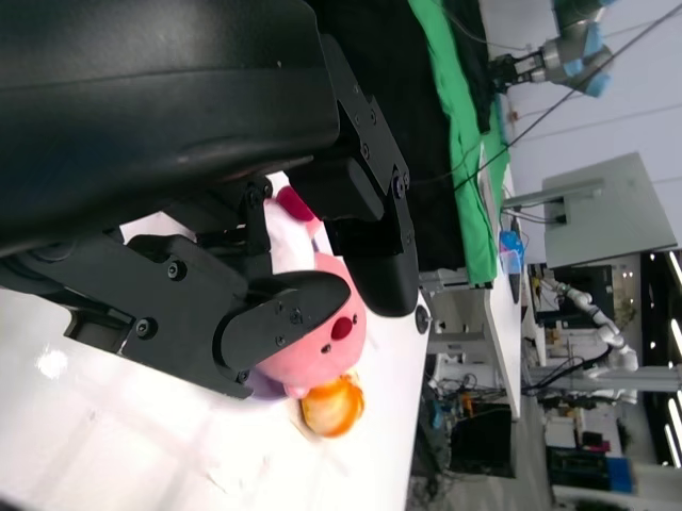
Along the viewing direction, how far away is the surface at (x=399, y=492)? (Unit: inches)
The surface at (x=399, y=492) sits about 25.6 in away.

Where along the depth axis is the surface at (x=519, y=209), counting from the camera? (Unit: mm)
Somewhere near 1583 mm.

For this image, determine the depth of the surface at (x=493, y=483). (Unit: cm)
The surface at (x=493, y=483) sits about 335.5 cm away.

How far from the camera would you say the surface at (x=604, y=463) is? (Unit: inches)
Somewhere near 165.7 in.

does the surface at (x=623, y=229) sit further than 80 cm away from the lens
yes

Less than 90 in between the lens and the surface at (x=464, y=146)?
yes

